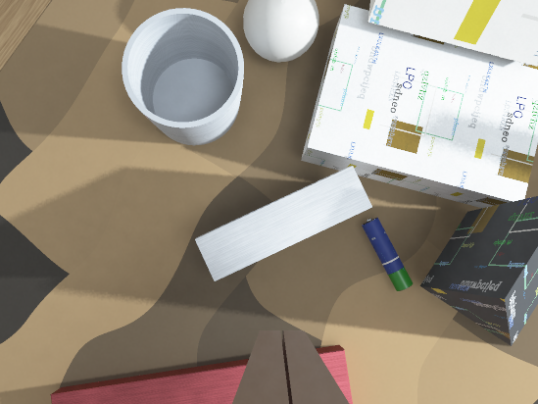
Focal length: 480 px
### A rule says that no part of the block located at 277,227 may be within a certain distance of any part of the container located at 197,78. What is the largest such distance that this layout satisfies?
~0.050 m

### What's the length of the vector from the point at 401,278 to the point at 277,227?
~0.091 m

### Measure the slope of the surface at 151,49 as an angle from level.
~86°

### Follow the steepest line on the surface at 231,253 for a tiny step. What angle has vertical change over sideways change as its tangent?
~0°

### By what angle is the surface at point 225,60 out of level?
~86°

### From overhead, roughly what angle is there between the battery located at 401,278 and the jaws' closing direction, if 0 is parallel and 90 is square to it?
~62°

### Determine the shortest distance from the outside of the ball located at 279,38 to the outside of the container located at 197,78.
~0.014 m

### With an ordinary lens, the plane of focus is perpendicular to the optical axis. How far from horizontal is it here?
~7°

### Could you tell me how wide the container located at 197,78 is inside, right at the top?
~0.055 m

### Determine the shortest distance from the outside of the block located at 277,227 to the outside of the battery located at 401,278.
~0.009 m

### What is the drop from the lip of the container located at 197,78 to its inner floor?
~0.047 m

